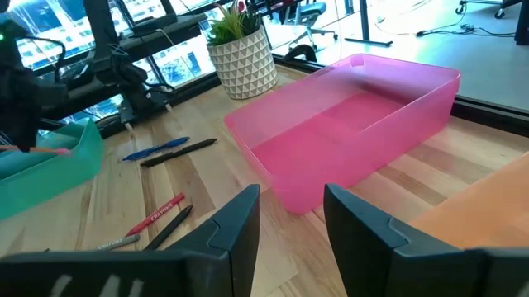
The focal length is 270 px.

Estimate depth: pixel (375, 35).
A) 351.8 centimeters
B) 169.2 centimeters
A
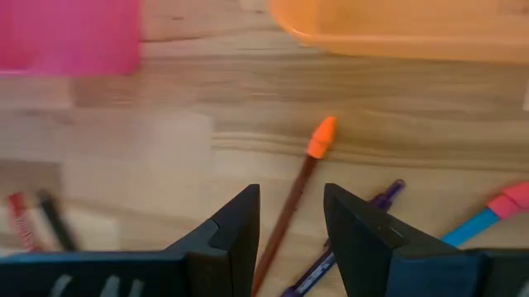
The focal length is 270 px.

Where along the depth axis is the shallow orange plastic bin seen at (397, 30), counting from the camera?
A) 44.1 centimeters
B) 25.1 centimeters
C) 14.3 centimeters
C
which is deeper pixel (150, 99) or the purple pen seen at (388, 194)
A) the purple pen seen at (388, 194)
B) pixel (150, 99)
B
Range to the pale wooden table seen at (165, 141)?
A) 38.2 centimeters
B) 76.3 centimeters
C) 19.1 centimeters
C
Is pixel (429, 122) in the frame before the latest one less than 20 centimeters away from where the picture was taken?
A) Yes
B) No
B
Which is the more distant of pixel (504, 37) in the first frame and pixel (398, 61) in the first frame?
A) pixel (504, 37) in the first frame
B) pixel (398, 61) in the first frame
A
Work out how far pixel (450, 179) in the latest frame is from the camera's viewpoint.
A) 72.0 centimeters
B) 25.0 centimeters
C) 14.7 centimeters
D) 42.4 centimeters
C
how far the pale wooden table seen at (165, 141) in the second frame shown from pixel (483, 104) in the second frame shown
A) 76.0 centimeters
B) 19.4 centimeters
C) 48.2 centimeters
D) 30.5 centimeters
B
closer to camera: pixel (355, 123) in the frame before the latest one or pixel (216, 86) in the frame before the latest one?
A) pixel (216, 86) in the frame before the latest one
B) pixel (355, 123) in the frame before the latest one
B
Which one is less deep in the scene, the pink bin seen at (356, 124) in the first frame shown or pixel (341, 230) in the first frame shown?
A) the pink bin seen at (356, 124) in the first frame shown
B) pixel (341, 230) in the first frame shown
B
